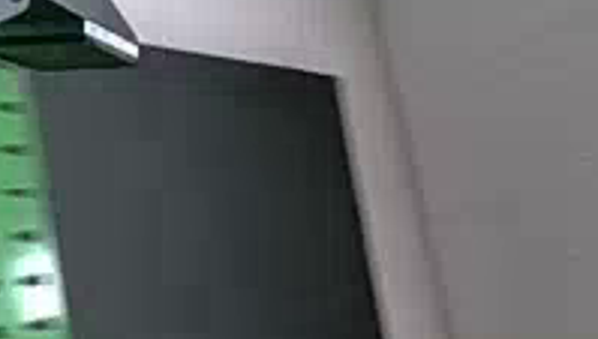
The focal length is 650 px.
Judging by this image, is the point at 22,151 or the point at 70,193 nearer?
the point at 22,151

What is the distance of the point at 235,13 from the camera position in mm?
1219

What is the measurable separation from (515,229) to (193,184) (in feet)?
2.17

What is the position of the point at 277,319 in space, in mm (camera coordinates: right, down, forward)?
(-31, 239, 1033)

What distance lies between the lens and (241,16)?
1230 millimetres

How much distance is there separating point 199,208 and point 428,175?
0.62 m

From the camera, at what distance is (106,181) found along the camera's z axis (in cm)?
89.9

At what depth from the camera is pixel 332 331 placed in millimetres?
1101

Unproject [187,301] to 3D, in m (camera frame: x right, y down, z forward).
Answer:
(-0.151, 0.186, 0.933)

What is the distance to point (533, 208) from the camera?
1.24m

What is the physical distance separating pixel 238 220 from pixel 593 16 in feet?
2.46

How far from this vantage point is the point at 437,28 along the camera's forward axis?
4.620ft

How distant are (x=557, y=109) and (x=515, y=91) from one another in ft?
0.33

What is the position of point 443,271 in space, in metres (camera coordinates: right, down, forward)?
(0.319, 0.226, 1.395)

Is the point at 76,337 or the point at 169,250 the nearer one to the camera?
the point at 76,337

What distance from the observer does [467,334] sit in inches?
53.22

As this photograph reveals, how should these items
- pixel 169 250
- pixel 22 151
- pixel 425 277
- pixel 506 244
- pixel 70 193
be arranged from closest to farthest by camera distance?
pixel 22 151, pixel 70 193, pixel 169 250, pixel 506 244, pixel 425 277

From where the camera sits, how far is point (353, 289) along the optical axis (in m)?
1.16

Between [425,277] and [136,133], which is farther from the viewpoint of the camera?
[425,277]

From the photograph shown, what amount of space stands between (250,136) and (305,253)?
0.21 metres

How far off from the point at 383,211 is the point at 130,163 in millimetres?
581

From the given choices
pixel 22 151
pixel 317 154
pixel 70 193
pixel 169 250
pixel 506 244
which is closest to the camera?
pixel 22 151

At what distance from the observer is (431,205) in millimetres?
1420
